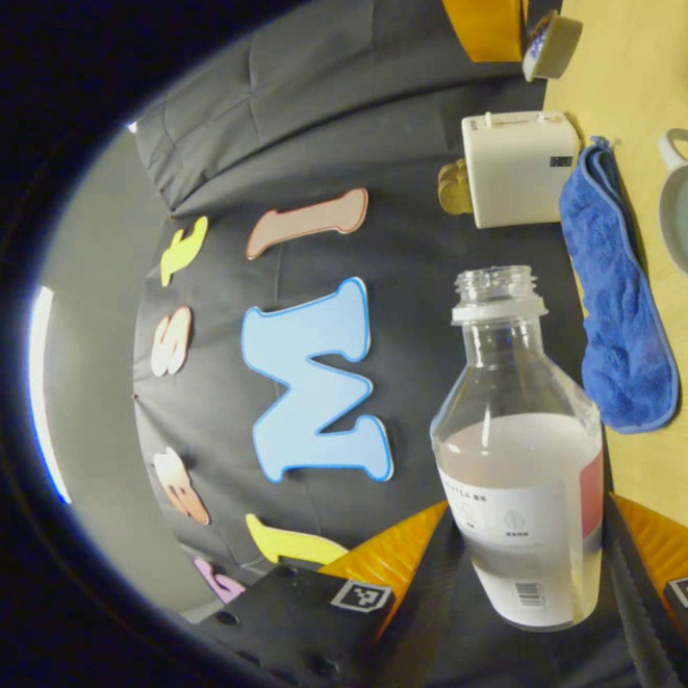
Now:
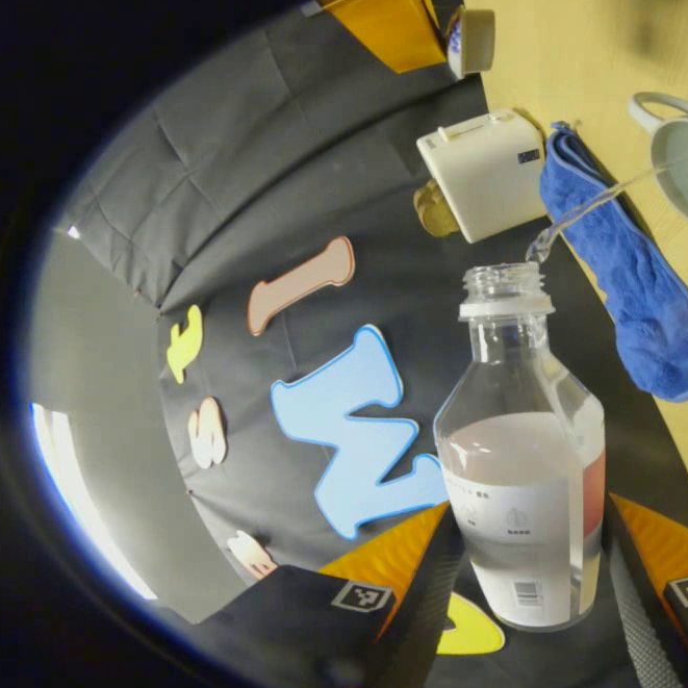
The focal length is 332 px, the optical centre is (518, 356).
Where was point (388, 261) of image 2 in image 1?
[396, 224]
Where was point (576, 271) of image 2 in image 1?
[569, 282]
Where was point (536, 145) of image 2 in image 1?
[572, 152]
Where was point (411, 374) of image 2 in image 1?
[381, 334]
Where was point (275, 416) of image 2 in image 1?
[240, 341]
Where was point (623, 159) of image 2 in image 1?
[646, 188]
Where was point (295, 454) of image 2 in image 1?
[247, 383]
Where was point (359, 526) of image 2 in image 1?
[286, 470]
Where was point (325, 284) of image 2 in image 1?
[330, 228]
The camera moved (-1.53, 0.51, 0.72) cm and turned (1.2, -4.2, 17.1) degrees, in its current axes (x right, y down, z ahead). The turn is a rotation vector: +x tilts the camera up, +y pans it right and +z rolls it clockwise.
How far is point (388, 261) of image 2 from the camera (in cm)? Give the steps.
Match in image 1: (396, 224)
Lens distortion: too large to triangulate
Depth by eye ≈ 58.8 cm
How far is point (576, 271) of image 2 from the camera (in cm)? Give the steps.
Match in image 1: (569, 282)
Lens distortion: too large to triangulate
Depth by eye ≈ 56.0 cm
